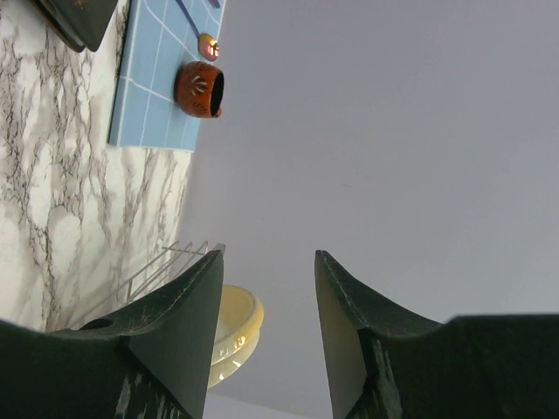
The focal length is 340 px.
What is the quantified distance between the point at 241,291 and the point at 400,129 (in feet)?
1.456

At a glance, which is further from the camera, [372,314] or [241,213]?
[241,213]

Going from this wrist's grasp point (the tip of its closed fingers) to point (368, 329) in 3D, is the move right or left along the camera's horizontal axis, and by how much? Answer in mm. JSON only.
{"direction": "right", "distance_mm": 22}

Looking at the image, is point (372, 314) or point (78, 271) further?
point (78, 271)

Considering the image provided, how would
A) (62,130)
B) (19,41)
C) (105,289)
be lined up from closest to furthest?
(19,41) → (62,130) → (105,289)

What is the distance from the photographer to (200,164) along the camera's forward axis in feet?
2.332

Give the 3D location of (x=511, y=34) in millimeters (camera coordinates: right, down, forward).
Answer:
(422, -326, 623)

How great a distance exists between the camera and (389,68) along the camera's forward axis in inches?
25.68

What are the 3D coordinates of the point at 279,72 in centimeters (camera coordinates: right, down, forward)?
(-0.4, -27.2, 67.2)

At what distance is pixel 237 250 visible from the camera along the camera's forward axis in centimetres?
72.8

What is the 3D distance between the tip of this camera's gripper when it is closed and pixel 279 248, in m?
0.574

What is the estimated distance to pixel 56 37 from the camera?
0.258 meters

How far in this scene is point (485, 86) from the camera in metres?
0.640

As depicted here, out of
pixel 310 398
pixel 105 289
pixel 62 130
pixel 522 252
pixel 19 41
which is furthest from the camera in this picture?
pixel 310 398

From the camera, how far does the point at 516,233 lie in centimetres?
67.1

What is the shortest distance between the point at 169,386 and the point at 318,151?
63.5cm

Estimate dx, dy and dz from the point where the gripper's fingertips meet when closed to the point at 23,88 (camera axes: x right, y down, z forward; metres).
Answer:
(-0.177, -0.106, 0.090)

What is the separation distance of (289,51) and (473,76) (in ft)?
1.156

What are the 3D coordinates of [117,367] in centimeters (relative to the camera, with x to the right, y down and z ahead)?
(-2.7, 2.6, 5.6)

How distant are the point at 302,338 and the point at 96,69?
628 mm

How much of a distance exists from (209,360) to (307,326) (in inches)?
25.68

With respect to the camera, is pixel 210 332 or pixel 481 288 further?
pixel 481 288

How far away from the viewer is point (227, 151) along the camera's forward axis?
27.65 inches

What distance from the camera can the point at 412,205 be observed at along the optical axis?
0.683 metres

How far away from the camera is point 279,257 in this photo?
0.722 metres

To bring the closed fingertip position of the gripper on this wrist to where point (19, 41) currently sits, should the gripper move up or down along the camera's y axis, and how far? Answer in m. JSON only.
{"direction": "up", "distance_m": 0.134}

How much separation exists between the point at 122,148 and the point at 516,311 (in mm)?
778
